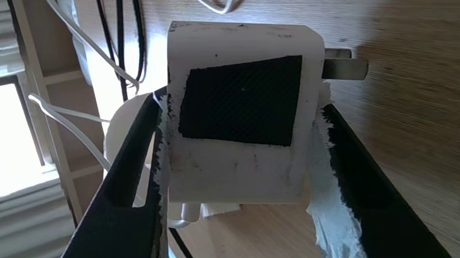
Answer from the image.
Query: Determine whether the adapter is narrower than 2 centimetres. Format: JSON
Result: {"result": false}
